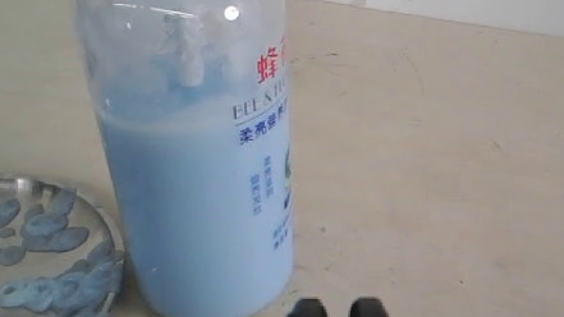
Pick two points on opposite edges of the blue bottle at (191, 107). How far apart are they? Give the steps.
Real span: about 8.0 cm
Endpoints: (96, 114), (289, 101)
Apparent span = sqrt((289 - 96)^2 + (114 - 101)^2) = 193 px
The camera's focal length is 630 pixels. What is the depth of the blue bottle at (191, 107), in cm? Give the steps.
Depth = focal length * real span / apparent span = 630 * 8.0 / 193 = 26.1 cm
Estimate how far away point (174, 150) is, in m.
0.254
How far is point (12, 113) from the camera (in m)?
0.481
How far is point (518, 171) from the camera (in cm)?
42.4
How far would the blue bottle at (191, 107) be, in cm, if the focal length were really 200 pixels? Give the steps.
Depth = focal length * real span / apparent span = 200 * 8.0 / 193 = 8.3 cm
